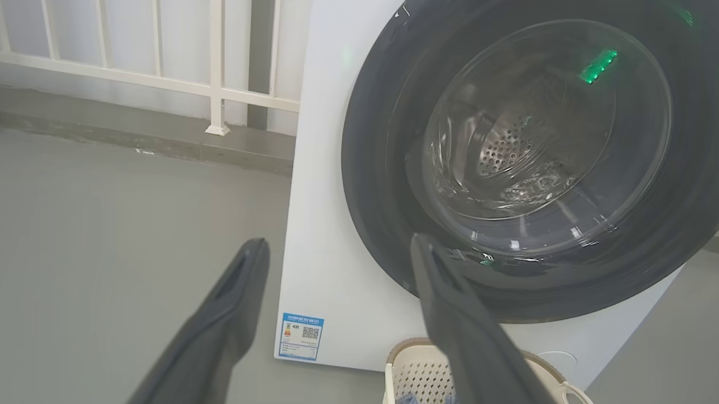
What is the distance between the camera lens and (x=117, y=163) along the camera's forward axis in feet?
3.55

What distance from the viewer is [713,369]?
84.3 cm

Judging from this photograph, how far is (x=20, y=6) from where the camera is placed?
1.01 m

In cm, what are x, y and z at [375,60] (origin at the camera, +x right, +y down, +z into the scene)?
(1.5, -14.2, 35.9)

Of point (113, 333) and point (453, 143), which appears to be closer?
point (453, 143)

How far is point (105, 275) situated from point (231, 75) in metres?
0.71

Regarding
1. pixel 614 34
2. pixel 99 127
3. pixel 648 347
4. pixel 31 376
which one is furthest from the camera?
pixel 99 127

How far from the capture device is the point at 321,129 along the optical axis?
1.382ft

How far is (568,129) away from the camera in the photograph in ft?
1.55

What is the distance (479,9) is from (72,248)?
34.86 inches

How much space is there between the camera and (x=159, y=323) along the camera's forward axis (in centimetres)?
65.1

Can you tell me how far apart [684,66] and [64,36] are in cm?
150.0

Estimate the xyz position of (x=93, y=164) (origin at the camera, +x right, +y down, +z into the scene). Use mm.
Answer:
(-804, -112, 1053)

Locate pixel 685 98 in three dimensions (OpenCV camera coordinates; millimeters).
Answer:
(357, -113, 392)

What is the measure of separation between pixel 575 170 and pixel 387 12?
0.34 m

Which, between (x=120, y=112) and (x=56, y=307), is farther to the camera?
(x=120, y=112)

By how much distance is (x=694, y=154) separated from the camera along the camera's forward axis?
41.7cm

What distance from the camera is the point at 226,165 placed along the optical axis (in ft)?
3.88

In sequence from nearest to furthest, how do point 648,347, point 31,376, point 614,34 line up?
point 614,34 < point 31,376 < point 648,347

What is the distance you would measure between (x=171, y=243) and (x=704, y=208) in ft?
3.10

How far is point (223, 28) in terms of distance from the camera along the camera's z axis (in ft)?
3.38

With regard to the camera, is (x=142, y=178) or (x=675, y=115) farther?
(x=142, y=178)

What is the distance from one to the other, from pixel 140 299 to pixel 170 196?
1.256 feet
